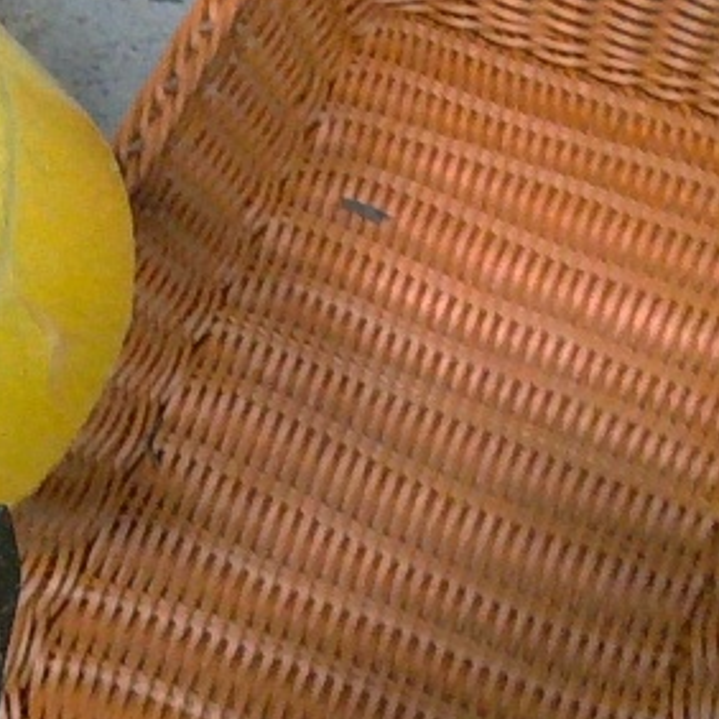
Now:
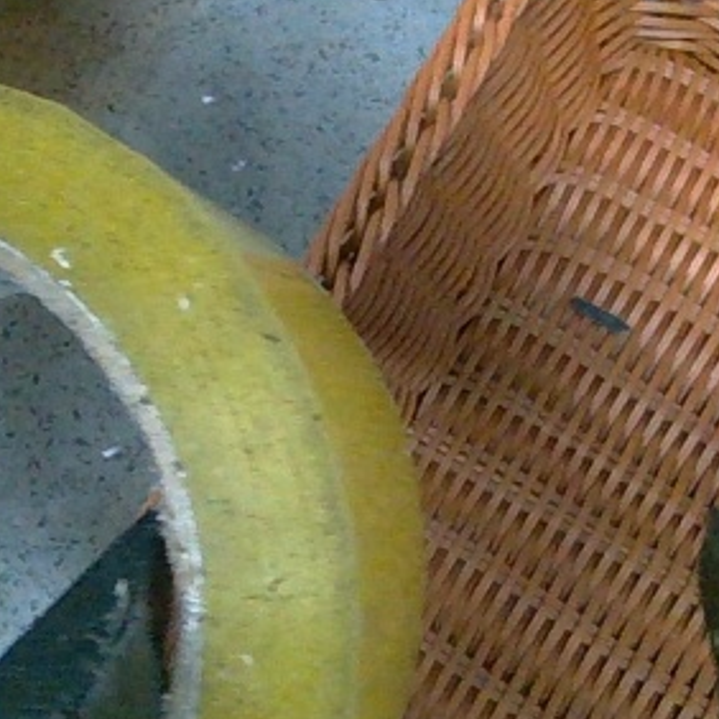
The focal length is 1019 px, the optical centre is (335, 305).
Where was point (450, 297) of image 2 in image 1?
[238, 202]
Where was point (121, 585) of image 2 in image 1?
on the gripper
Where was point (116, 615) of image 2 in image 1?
on the gripper
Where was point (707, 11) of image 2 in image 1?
out of view
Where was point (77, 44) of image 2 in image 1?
out of view
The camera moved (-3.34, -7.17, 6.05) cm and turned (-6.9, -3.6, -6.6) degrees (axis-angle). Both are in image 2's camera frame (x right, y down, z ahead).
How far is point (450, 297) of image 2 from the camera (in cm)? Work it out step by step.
In image 1: (238, 202)
Lens distortion: small
Corrected for the turn = (238, 202) rotated by (6.9, 3.6, 6.6) degrees = (321, 70)
Shift in y = 70 - 297 = -227 px
Pixels from centre = 70 - 305 = -235 px
Depth = (focal length * move down - pixels from centre * move ahead) / shift = (1019 * (-7.17) - (-235) * 6.05) / (-227) = (-7306.23 - (-1421.75)) / (-227) = -5884.48 / (-227) = 25.9 cm
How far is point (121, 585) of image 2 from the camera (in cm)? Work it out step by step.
In image 1: it moves with the camera, so can't triangulate
Depth by eye ≈ 8.6 cm
